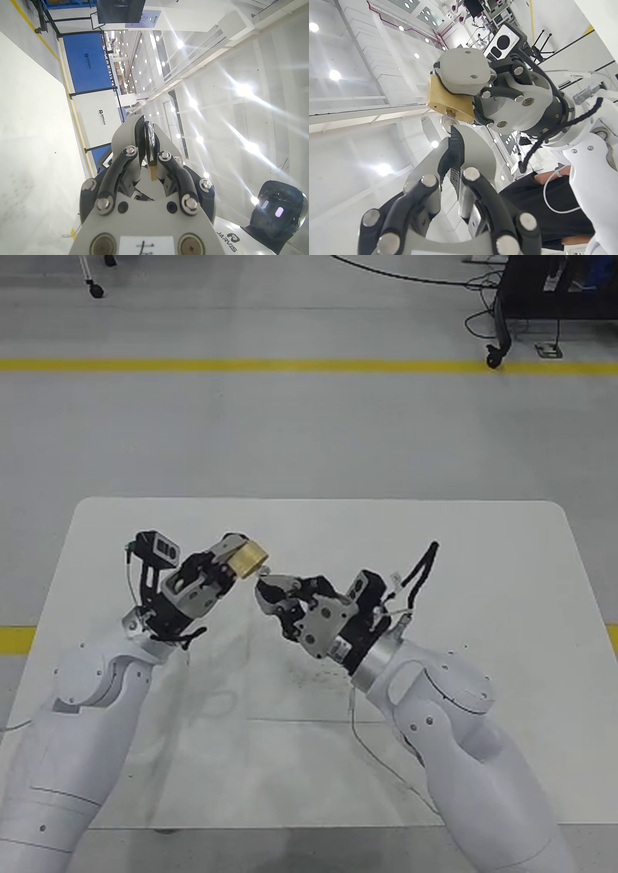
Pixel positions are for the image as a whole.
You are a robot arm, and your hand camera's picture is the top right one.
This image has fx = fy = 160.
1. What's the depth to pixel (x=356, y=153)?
2.85 m.
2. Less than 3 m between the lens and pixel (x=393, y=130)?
No.
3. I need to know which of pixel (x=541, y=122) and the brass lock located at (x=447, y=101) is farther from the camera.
Pixel (x=541, y=122).
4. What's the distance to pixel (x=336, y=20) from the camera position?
3.92 m.
